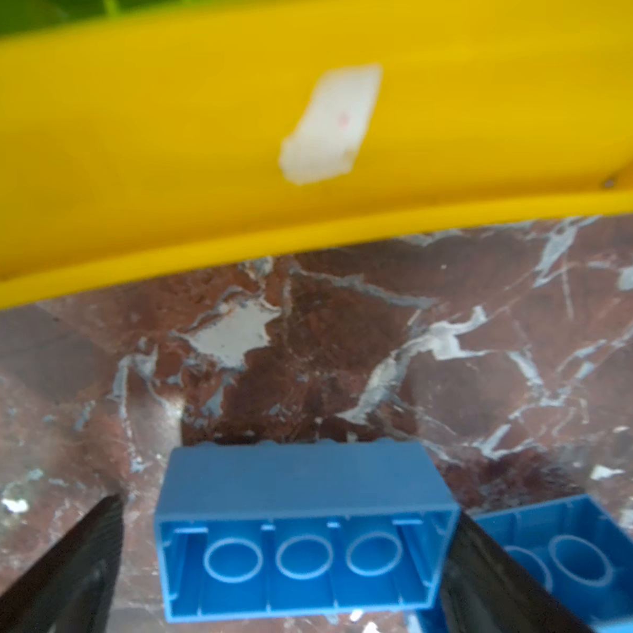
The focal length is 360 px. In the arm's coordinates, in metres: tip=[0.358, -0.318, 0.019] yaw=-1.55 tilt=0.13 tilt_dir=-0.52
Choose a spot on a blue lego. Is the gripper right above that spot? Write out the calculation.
Blue lego: pixel (304, 526)
Where the gripper would land: (270, 520)
Offset right in the picture ~ 0.006 m
Offset up in the picture ~ 0.014 m
Picture right, in the arm's axes = (cos(yaw), sin(yaw)) = (cos(-1.55), sin(-1.55)) = (0.021, -1.000)
Picture up, in the arm's axes = (-sin(yaw), cos(yaw)) = (1.000, 0.021)
Move = offset right * picture right + offset up * picture up = 0.006 * (0.021, -1.000) + 0.014 * (1.000, 0.021) = (0.014, -0.006) m
New position = tip + move = (0.358, -0.318) + (0.014, -0.006) = (0.372, -0.324) m
Distance to move = sqrt(0.014**2 + (-0.006)**2) = 0.015 m
Lined up (within 0.02 m)? 0.015 < 0.02, so yes
